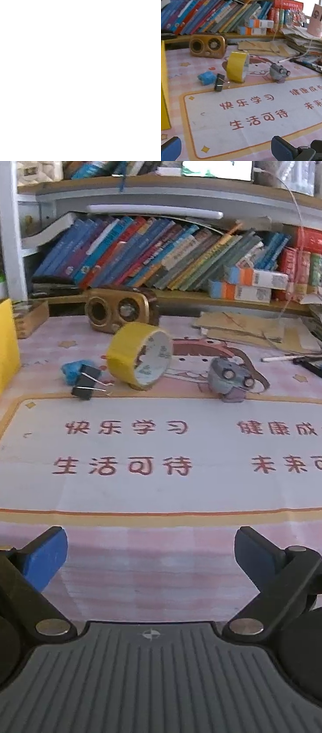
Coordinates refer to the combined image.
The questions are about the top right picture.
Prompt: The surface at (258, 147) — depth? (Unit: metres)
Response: I'd say 0.267 m.

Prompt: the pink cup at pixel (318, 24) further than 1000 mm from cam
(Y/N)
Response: N

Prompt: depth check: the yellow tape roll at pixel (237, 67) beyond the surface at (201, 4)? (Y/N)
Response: N

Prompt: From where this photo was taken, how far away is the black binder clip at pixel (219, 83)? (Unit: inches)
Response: Its depth is about 15.7 in.

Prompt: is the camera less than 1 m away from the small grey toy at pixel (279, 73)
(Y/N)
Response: Y

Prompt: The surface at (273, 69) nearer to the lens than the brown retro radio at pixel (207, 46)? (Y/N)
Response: Y

